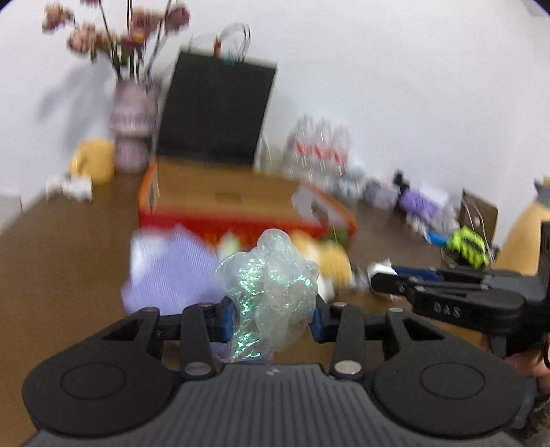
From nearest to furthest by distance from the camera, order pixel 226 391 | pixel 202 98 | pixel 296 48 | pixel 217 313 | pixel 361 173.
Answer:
pixel 226 391, pixel 217 313, pixel 202 98, pixel 296 48, pixel 361 173

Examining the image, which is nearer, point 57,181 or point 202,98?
point 57,181

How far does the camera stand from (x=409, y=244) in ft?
1.947

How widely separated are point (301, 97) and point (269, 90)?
177mm

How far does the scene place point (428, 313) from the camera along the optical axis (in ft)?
0.534

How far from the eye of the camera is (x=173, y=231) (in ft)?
0.991

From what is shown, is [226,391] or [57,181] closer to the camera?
[226,391]

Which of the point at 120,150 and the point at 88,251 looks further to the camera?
the point at 120,150

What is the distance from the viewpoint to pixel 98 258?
0.274 m

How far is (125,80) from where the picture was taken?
45.8cm

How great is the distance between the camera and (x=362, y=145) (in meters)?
0.824

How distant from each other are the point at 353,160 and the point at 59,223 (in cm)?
81.2

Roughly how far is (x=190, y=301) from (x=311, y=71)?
737mm

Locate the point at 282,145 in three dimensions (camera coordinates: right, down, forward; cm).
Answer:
(2.7, -26.5, 76.9)

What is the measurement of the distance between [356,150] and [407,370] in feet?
2.873

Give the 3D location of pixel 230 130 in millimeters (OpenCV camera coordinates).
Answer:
(-109, -248, 599)

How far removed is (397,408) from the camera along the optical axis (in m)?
0.041

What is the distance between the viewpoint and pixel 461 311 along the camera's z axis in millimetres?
139

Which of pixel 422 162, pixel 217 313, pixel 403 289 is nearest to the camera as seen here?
pixel 217 313

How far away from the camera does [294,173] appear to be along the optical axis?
776 mm

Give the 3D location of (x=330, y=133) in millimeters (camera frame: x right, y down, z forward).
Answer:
(177, -302, 748)

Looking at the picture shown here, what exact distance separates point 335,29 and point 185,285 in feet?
2.717

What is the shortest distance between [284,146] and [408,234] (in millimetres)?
457
